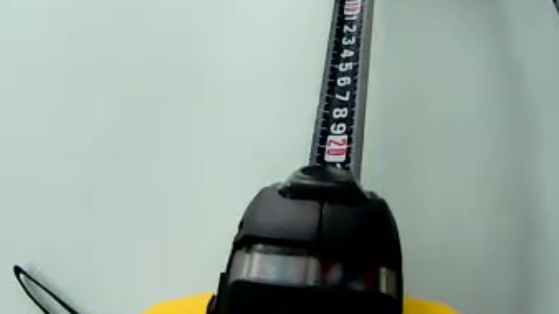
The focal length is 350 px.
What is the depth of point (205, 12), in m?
0.219
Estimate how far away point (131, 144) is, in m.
0.171
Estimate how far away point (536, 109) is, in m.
0.193
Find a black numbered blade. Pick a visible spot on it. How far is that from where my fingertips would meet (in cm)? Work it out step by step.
Where the fingertips would meet: pixel (326, 303), depth ≈ 11.6 cm
Black numbered blade: pixel (339, 116), depth ≈ 17.6 cm
Ahead = object depth - fingertip depth = 17.6 - 11.6 = 6.0 cm
Right of the fingertips ≈ 0.8 cm
Down from the fingertips ≈ -7.0 cm
Total distance = √(ahead² + right² + down²) = √(6.0² + 0.8² + (-7.0)²) = 9.3 cm
